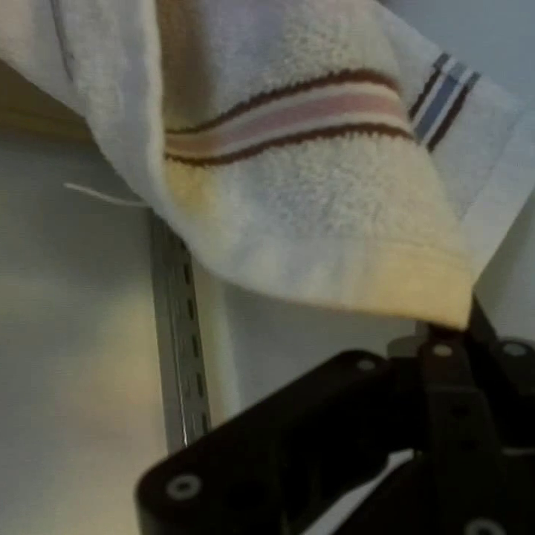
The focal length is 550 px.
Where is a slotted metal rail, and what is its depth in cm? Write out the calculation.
Pixel: (180, 334)
Edges: (157, 334), (200, 330)
Apparent size = sqrt((200 - 157)^2 + (334 - 330)^2) = 43 px
Actual size ≈ 3.7 cm
Distance = focal length * actual size / apparent size = 550 * 3.7 / 43 = 47.3 cm
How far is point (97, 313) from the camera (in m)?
0.452
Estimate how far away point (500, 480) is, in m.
0.078
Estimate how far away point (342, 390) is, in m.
0.109
